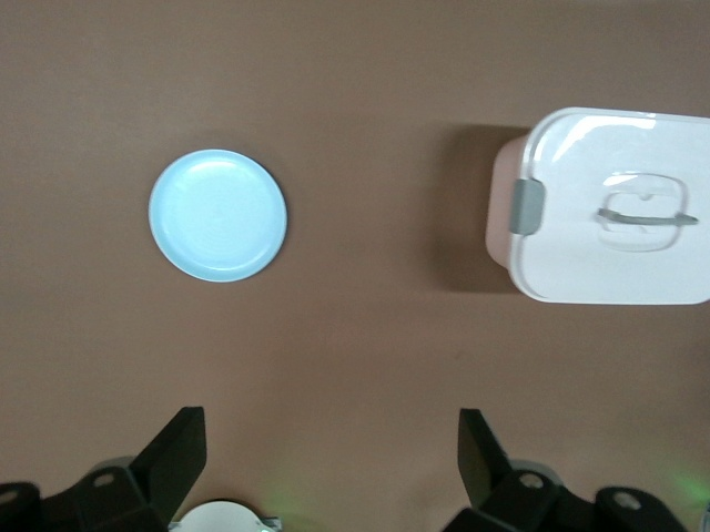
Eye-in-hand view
How far does the spot at pixel (318, 340) lie from the point of view of this shot? Answer in inches. 26.7 inches
Point to a plate, then give the depth in inches. Don't guess: give "none" if it isn't shown. (219, 216), 24.2 inches
How far is the spot at pixel (437, 37) from me, looking through this camera? Answer in inches. 23.8 inches
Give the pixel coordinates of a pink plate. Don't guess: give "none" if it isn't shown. none
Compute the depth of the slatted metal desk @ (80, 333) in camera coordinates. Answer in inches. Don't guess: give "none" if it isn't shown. none
Give me the range from the camera to the box @ (609, 212). Answer in inches. Don't guess: give "none" if it isn't shown. 20.9 inches
